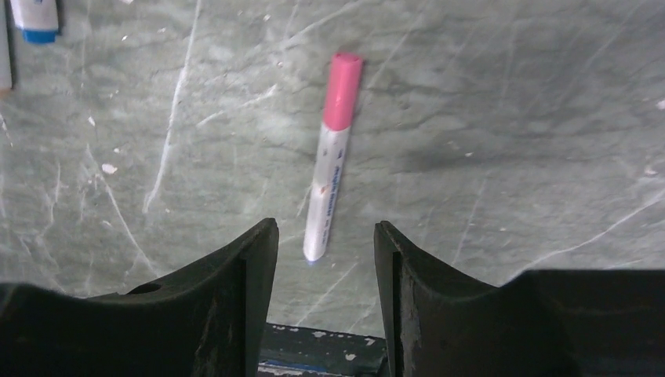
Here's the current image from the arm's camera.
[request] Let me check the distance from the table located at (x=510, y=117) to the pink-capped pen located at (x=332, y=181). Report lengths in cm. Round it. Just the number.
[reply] 9
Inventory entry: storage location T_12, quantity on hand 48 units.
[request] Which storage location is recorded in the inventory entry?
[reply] T_12
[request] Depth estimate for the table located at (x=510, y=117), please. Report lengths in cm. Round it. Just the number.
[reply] 15
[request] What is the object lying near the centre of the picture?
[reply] It is a capped pen or marker.
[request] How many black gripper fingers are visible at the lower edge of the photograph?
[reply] Two fingers
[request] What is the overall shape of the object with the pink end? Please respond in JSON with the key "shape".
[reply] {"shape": "cylinder"}
